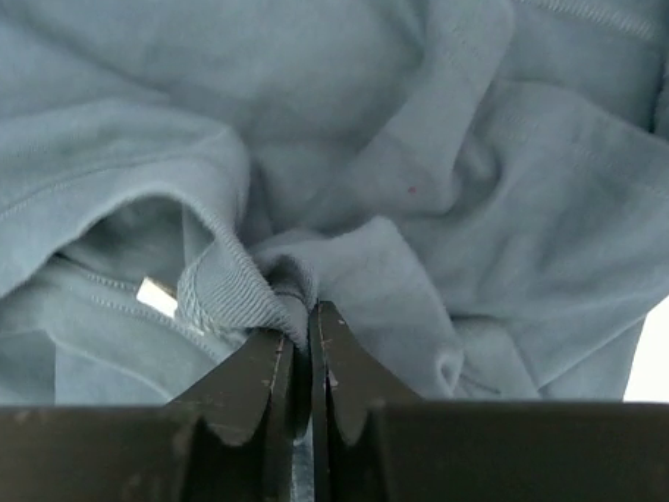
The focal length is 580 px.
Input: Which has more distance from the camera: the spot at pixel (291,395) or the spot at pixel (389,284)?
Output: the spot at pixel (389,284)
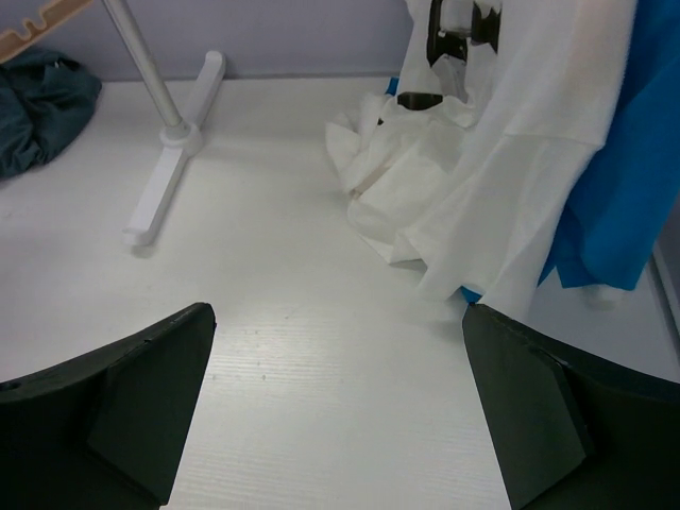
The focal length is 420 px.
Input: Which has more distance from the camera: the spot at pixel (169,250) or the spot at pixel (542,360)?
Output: the spot at pixel (169,250)
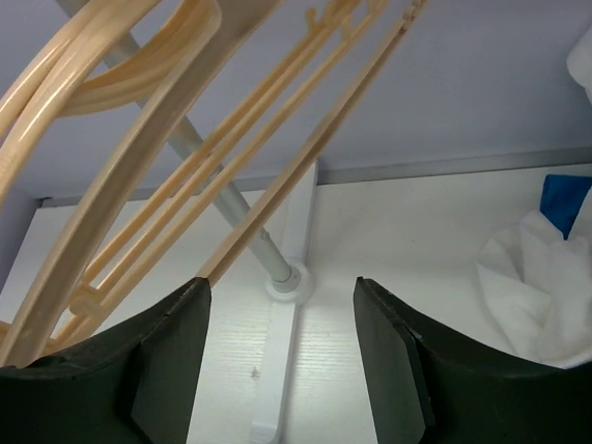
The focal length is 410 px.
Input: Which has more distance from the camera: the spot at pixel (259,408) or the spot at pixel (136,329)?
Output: the spot at pixel (259,408)
